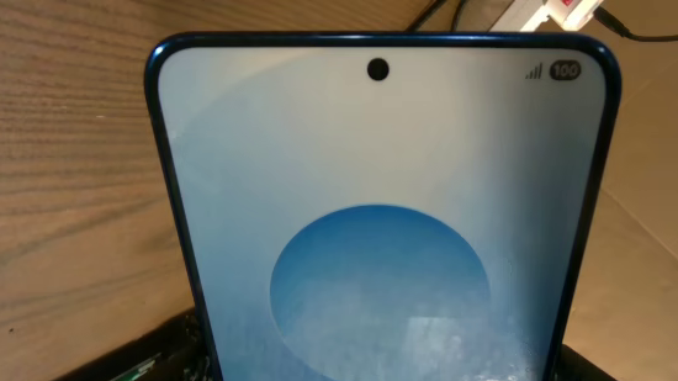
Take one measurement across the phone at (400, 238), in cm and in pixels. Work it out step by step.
True size ≈ 7.4 cm
Edge pixels: (180, 238), (586, 238)
Size in pixels = 586 - 180 = 406 px
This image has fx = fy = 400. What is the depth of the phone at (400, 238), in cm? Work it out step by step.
Distance = focal length × true size / size in pixels = 400 × 7.4 / 406 = 7.3 cm
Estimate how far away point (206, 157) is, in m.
0.07
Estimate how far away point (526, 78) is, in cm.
6.2
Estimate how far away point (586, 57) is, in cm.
6.0
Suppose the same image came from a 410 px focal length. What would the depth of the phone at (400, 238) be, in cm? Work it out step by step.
Distance = focal length × true size / size in pixels = 410 × 7.4 / 406 = 7.5 cm
